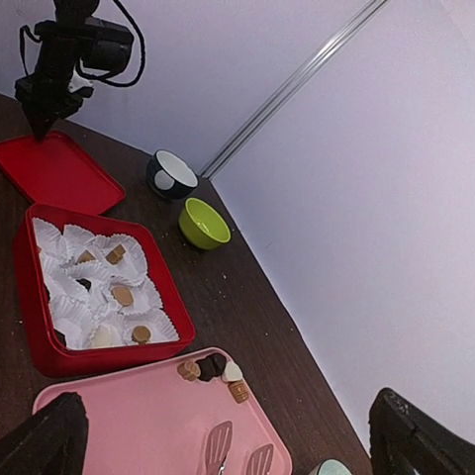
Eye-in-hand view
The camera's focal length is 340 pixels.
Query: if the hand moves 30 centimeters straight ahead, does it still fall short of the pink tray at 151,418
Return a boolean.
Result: false
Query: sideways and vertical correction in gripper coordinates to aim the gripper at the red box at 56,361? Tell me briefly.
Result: It's 14.9 centimeters to the left and 12.0 centimeters down.
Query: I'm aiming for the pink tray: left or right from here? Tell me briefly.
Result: My answer: left.
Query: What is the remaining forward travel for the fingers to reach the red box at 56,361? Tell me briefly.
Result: Roughly 13.1 centimeters.
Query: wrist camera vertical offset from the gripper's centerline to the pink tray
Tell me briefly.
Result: It's 22.5 centimeters down.
